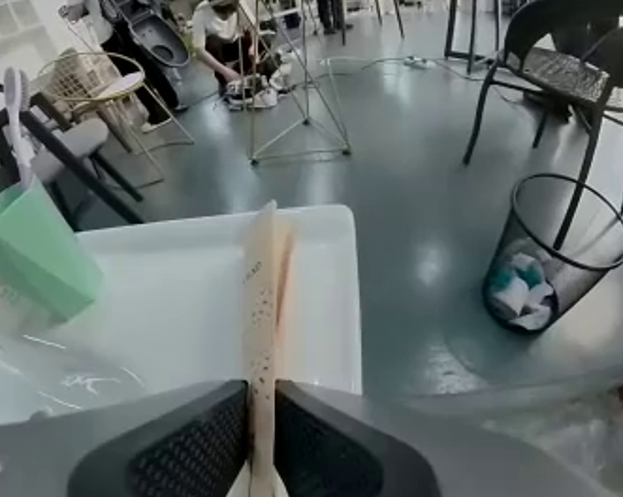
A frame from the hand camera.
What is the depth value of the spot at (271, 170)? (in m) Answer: 1.143 metres
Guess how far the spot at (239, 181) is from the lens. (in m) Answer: 1.126 metres
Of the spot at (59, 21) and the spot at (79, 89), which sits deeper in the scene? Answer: The spot at (59, 21)
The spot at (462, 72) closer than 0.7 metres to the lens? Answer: No
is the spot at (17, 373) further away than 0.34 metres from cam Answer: No
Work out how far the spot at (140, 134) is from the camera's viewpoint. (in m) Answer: 1.735 metres
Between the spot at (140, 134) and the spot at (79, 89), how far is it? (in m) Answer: 0.626 metres
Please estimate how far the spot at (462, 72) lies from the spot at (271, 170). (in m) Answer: 1.508 metres
